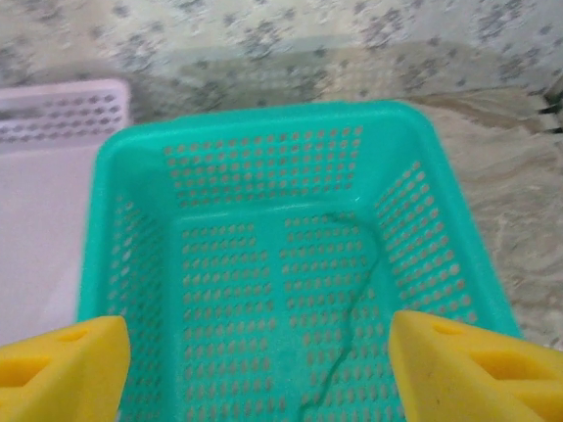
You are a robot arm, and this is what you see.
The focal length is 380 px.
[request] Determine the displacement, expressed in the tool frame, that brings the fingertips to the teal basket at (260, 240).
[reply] Right 0.005 m, down 0.127 m, forward 0.236 m
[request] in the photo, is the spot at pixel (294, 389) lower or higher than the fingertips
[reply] Lower
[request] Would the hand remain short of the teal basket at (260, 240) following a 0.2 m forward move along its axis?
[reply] Yes
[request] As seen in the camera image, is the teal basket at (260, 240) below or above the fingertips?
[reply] Above
